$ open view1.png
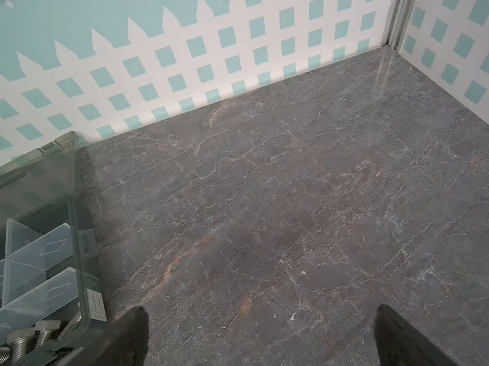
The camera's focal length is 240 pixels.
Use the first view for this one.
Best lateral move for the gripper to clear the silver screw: right.
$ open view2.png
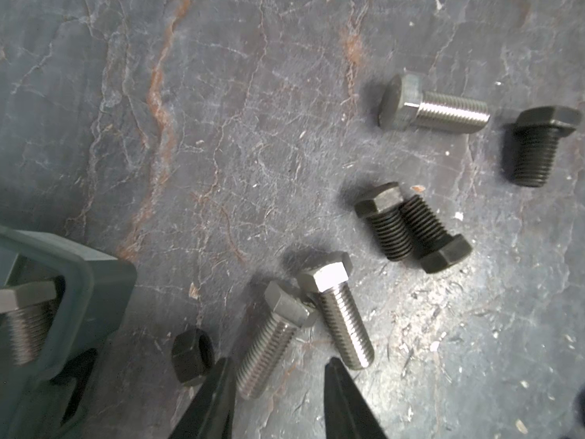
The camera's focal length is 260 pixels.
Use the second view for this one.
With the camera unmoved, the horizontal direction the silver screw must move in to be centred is right.
